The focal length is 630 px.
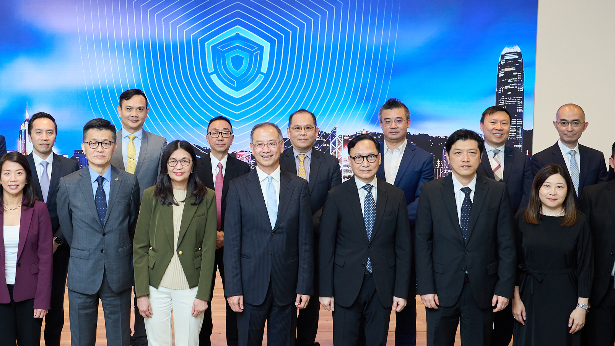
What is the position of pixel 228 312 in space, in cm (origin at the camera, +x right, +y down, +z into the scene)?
(-52, 91, 407)

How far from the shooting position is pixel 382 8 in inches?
252

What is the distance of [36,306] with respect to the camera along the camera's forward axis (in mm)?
3253

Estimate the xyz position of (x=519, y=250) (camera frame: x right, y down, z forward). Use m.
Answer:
(1.18, 0.44, 3.70)

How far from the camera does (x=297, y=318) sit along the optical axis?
13.8ft

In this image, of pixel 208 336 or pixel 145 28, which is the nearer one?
pixel 208 336

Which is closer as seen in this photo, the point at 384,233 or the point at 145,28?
the point at 384,233

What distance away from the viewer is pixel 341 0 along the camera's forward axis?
6.37m

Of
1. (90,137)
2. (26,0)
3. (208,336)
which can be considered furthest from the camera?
(26,0)

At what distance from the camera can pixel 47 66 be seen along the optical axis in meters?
5.98

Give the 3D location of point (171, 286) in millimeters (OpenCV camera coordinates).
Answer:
(-750, 622, 3394)

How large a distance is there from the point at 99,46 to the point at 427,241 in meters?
4.07

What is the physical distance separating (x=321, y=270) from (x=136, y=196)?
1.15 metres

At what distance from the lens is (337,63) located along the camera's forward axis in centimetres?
645

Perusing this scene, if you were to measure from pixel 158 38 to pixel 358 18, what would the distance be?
6.70 ft

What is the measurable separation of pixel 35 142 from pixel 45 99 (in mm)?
2514

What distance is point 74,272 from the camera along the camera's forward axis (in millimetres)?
3361

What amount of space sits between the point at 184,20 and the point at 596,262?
432 centimetres

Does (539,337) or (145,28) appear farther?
(145,28)

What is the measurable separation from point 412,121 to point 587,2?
1925mm

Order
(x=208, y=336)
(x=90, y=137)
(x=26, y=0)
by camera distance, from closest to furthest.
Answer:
1. (x=90, y=137)
2. (x=208, y=336)
3. (x=26, y=0)

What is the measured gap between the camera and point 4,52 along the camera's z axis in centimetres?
583

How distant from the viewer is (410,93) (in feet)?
21.2
